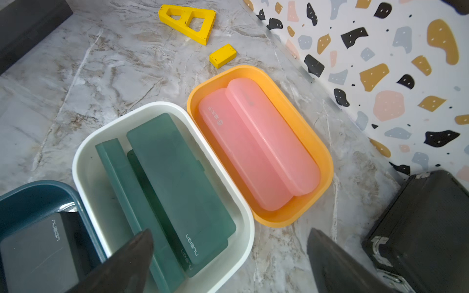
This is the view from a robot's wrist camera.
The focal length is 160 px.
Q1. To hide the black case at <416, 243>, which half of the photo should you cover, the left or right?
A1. right

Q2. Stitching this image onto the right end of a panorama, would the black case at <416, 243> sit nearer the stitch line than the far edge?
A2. no

